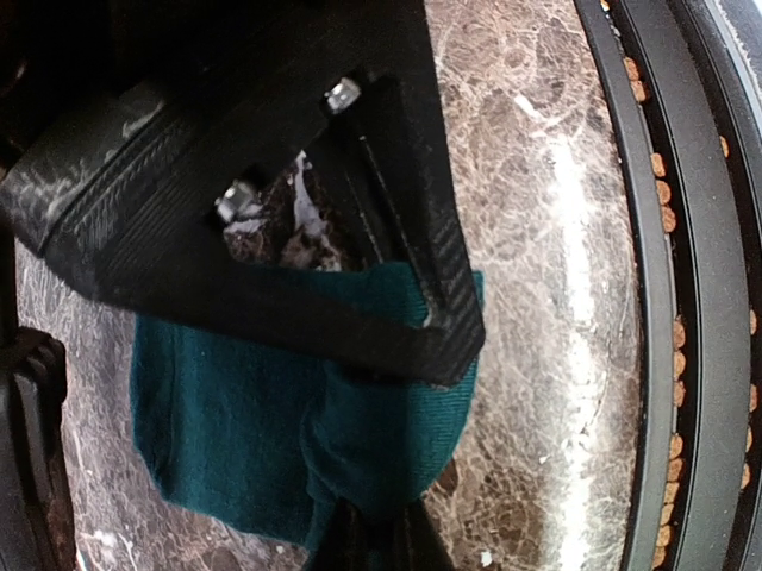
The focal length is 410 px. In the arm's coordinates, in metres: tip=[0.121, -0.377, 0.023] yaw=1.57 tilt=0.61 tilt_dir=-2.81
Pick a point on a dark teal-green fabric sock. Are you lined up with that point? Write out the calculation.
Dark teal-green fabric sock: at (255, 434)
Spot straight below the gripper: (380, 500)
Gap right in the picture: about -0.038 m
Gap up in the picture: about 0.013 m
Picture right, in the arm's axes = (cos(yaw), sin(yaw)) = (cos(1.57), sin(1.57)) = (0.001, 1.000)
Picture up, in the arm's axes = (-sin(yaw), cos(yaw)) = (-1.000, 0.001)
Move = gap right * picture right + gap up * picture up = -0.038 * (0.001, 1.000) + 0.013 * (-1.000, 0.001) = (-0.013, -0.038) m
New position = tip + move = (0.121, -0.377) + (-0.013, -0.038) = (0.108, -0.415) m
Distance to move = sqrt((-0.013)^2 + (-0.038)^2) = 0.040 m
Lined up (within 0.02 m)? 0.040 >= 0.02, so no
